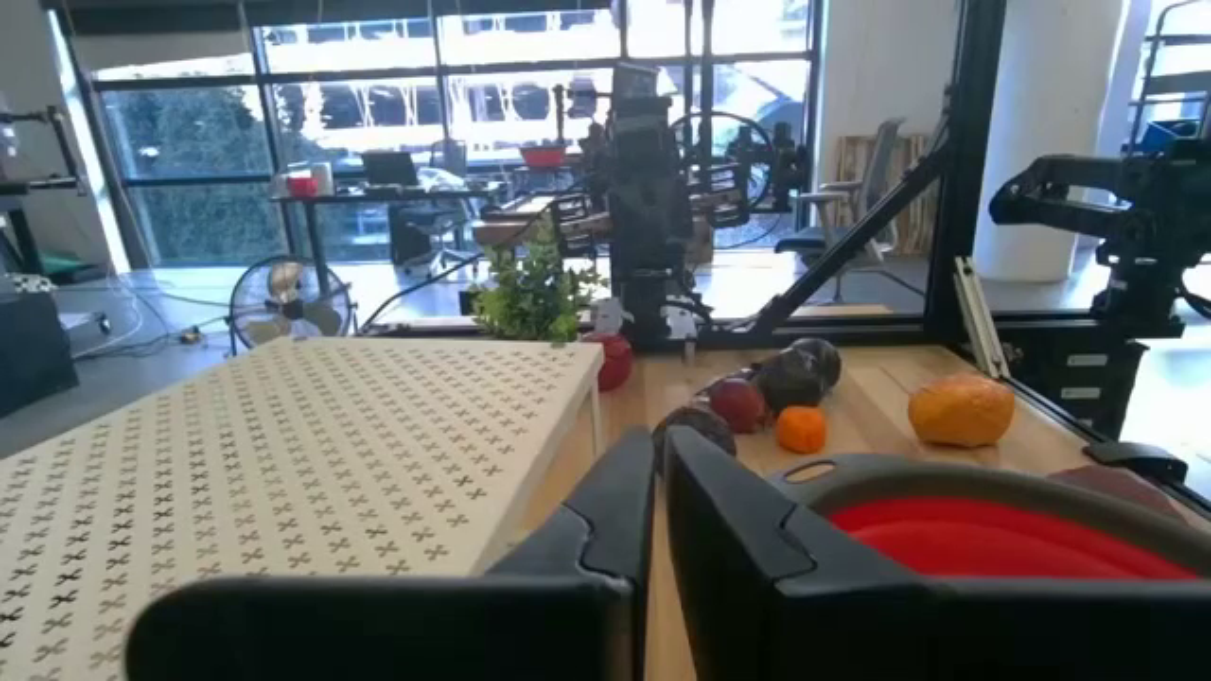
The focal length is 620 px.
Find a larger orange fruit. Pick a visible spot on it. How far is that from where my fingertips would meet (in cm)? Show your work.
Where the fingertips would meet: at (666, 453), depth ~ 11.0 cm
Larger orange fruit: at (960, 409), depth ~ 48.5 cm
Ahead = object depth - fingertip depth = 48.5 - 11.0 = 37.5 cm
Right of the fingertips ~ 26.9 cm
Down from the fingertips ~ 3.1 cm
Distance = sqrt(ahead**2 + right**2 + down**2) = sqrt(37.5**2 + 26.9**2 + 3.1**2) = 46.3 cm
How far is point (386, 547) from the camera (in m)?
0.18
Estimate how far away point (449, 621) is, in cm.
3.4
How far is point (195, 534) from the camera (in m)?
0.20
